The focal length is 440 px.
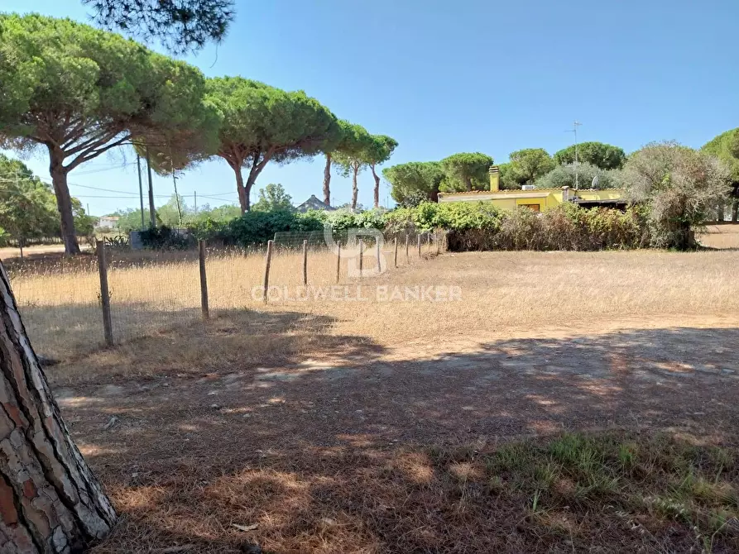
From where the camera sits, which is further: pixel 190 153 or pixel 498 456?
pixel 190 153

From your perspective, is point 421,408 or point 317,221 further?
point 317,221

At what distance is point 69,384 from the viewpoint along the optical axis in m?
4.10

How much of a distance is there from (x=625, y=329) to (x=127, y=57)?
682 inches

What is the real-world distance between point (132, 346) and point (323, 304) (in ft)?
11.1

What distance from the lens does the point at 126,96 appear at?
14906 mm

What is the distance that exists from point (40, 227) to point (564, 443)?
4075 cm

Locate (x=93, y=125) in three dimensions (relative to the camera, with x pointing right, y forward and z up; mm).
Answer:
(-10239, 16422, 5625)

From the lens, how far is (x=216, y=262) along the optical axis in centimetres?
1184

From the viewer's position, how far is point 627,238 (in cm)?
2025

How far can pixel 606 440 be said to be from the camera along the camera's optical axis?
234cm

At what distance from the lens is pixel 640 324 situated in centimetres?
620

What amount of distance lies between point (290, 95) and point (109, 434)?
2424 cm

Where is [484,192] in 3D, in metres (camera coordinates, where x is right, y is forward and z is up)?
(7.69, 29.62, 5.67)

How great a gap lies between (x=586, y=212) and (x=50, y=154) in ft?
74.2

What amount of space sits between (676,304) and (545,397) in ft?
19.6

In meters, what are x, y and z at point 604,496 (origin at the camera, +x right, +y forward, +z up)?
(0.99, 1.88, -0.93)

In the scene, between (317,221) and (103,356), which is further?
(317,221)

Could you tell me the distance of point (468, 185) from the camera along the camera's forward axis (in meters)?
42.5

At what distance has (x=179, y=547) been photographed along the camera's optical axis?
157 centimetres

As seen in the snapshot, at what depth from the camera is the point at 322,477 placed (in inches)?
80.6

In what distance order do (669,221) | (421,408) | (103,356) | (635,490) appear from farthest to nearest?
(669,221)
(103,356)
(421,408)
(635,490)

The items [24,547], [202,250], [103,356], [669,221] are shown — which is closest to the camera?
[24,547]
